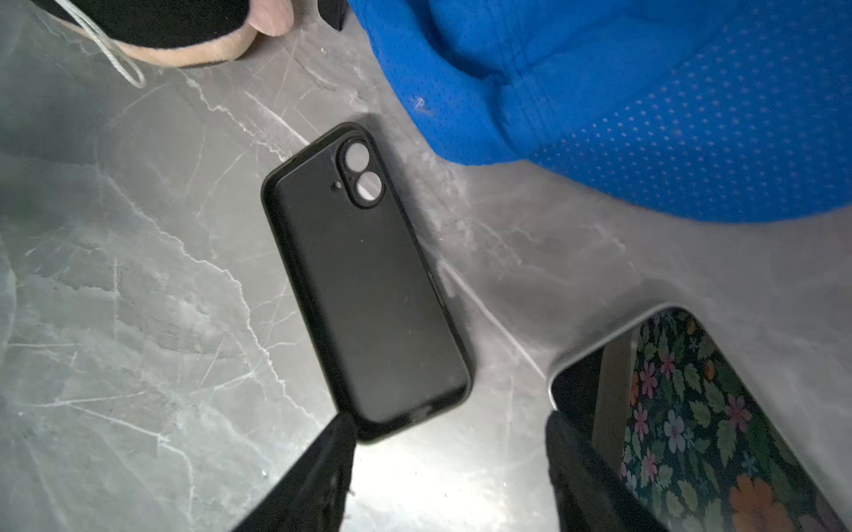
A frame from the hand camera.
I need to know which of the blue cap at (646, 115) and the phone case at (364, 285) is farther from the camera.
phone case
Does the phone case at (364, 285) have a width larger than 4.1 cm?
yes
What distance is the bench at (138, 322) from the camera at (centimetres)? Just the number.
19.4
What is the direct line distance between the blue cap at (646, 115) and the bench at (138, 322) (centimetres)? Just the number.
30.4
